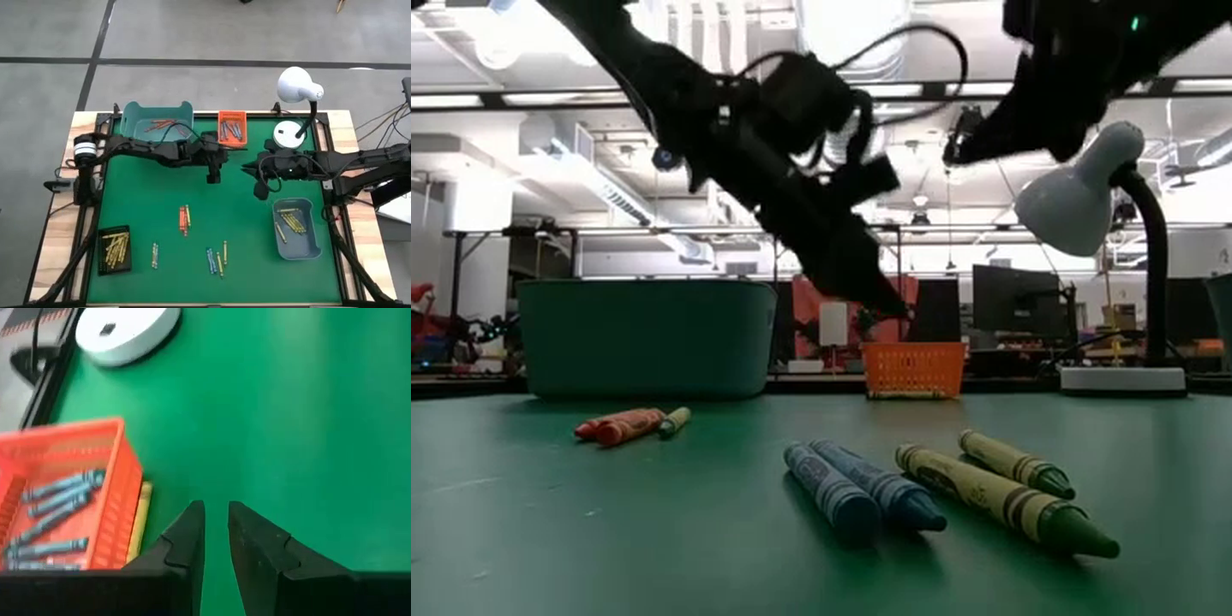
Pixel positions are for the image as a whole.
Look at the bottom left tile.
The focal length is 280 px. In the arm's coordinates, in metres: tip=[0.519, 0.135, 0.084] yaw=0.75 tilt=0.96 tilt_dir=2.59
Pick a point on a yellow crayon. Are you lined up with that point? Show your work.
Yellow crayon: pixel (139, 518)
Spot straight below the gripper: (254, 558)
Error right in the picture ≈ -0.078 m
Error up in the picture ≈ 0.034 m
Picture right, in the arm's axes = (cos(yaw), sin(yaw)) = (cos(0.75), sin(0.75)) = (0.732, 0.682)
Picture up, in the arm's axes = (-sin(yaw), cos(yaw)) = (-0.682, 0.732)
Move = error right × picture right + error up × picture up = -0.078 × (0.732, 0.682) + 0.034 × (-0.682, 0.732) = (-0.080, -0.028) m
Goal = tip + move = (0.519, 0.135) + (-0.080, -0.028) = (0.439, 0.107) m
Distance to move = √((-0.080)² + (-0.028)²) = 0.085 m
Lined up (within 0.02 m)? 0.085 ≥ 0.02, so no
